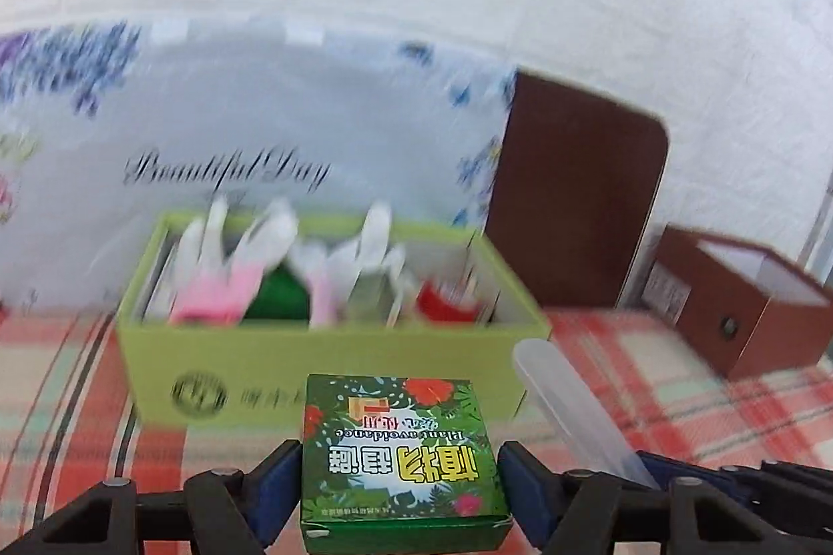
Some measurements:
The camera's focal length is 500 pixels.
Would the green box at pixel [399, 469] turn out too wide for fingers spreading to 5 in? Reply YES or NO.
=> NO
quick depth q: does the brown box at pixel [743, 307] need to go farther from the cam or closer to the cam to get to the green box at pixel [399, 469]?
=> closer
For reaching the brown box at pixel [743, 307], does the green box at pixel [399, 469] go up or down in the picture?
=> up
Would a person carrying the green box at pixel [399, 469] over to the brown box at pixel [743, 307] have to move it toward the right or the left side of the photo?
=> right
